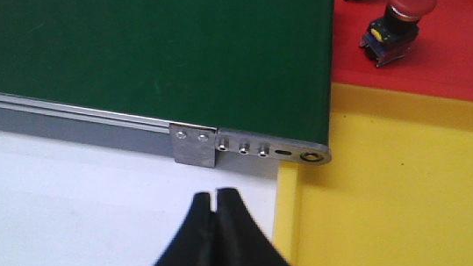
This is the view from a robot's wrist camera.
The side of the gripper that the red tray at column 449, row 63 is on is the right.
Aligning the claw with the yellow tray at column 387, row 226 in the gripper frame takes 131 millimetres to the right and 134 millimetres down.
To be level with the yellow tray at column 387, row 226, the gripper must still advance 185 millimetres.
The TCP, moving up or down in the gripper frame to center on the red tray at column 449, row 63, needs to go 35 millimetres down.
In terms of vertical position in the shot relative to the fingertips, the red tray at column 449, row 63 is further up.
